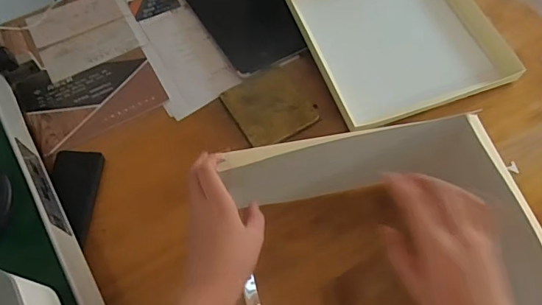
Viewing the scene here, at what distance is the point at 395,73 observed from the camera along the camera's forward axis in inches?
30.59

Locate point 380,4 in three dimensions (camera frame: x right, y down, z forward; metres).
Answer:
(0.201, -0.271, 0.818)

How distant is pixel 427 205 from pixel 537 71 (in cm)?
56.4

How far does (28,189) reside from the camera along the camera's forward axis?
497mm

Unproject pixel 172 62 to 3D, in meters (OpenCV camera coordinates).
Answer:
(-0.165, -0.150, 0.747)

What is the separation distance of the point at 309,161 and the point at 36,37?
0.524 meters

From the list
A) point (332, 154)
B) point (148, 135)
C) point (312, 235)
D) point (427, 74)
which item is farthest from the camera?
point (427, 74)

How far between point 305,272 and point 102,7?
1.902 ft

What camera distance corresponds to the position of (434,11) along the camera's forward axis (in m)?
0.805

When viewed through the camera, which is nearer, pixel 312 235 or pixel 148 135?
pixel 312 235

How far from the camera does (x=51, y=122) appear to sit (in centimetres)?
68.9

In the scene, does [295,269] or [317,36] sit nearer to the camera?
[295,269]

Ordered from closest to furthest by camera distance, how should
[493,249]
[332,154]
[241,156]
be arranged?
[493,249] → [241,156] → [332,154]

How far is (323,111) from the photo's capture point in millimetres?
723

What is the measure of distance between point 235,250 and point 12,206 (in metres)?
0.265

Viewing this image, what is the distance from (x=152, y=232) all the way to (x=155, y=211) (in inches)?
1.25

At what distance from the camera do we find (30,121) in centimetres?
68.5

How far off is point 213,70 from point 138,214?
10.31 inches

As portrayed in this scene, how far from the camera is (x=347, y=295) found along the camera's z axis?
1.952 ft

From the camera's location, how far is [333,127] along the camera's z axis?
2.318 ft

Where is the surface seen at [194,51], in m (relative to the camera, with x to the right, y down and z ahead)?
(-0.130, -0.172, 0.758)

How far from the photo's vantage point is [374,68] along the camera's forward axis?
2.577 ft

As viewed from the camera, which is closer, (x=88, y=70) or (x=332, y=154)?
(x=332, y=154)
